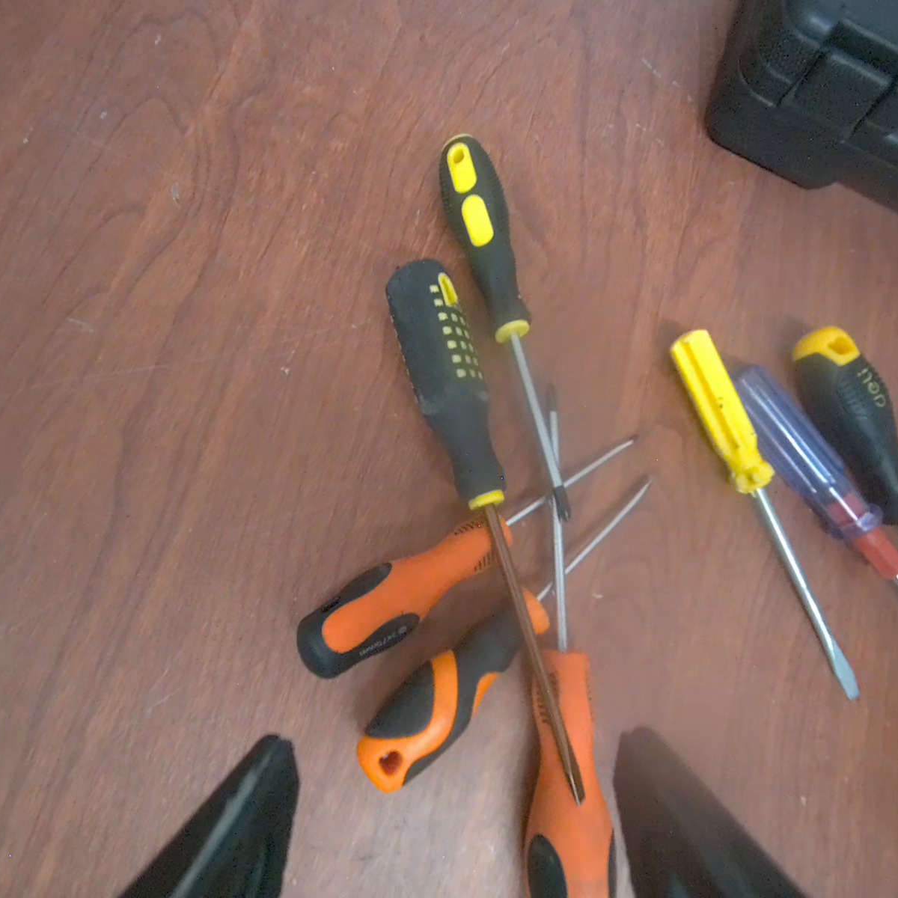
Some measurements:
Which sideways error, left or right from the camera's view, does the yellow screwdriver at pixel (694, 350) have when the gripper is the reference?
Right.
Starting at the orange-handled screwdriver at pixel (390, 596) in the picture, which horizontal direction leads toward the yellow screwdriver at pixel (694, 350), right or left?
Right.
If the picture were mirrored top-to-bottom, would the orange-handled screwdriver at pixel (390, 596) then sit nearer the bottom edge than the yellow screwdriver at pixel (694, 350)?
No.
